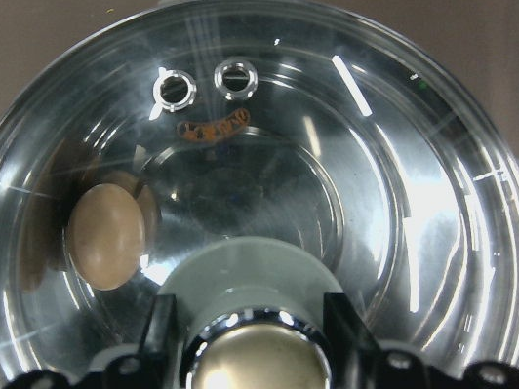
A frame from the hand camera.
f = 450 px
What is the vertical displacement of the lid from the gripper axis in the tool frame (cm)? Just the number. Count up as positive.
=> +6.9
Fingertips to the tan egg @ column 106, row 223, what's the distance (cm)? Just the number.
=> 10.9
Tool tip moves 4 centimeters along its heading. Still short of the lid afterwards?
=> yes
